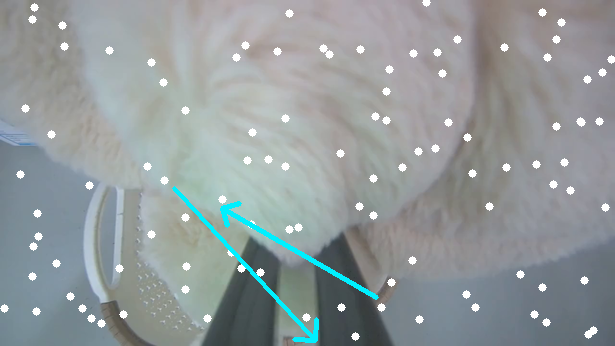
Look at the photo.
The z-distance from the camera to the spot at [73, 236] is 32 cm.
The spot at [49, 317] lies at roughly 29 cm from the camera.
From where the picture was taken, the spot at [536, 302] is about 43 cm away.
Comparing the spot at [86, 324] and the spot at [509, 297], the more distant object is the spot at [509, 297].
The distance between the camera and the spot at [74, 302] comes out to 30 cm.
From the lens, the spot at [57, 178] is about 33 cm away.
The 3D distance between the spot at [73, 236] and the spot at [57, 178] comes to 9 cm.
